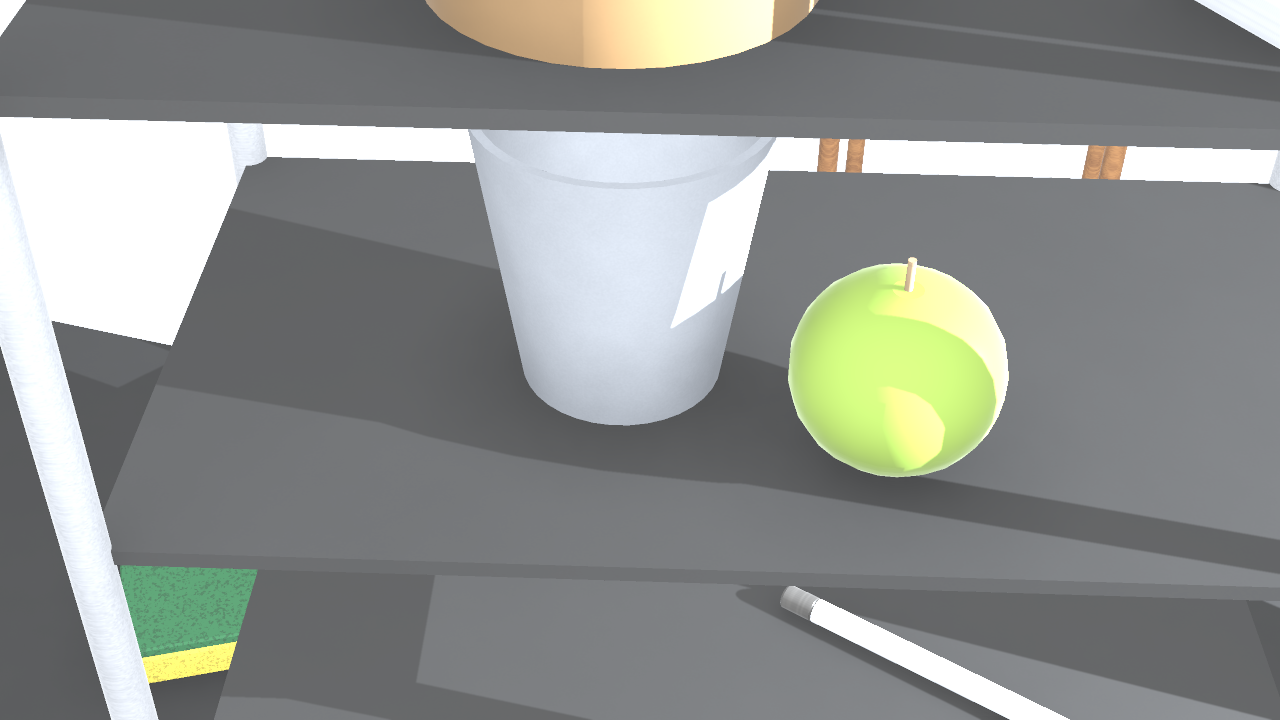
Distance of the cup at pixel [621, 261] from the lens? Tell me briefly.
I'd estimate 455 mm.
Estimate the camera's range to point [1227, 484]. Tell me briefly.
I'd estimate 488 mm.
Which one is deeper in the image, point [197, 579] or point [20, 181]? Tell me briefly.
Looks like point [20, 181].
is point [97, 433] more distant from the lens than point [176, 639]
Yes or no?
yes
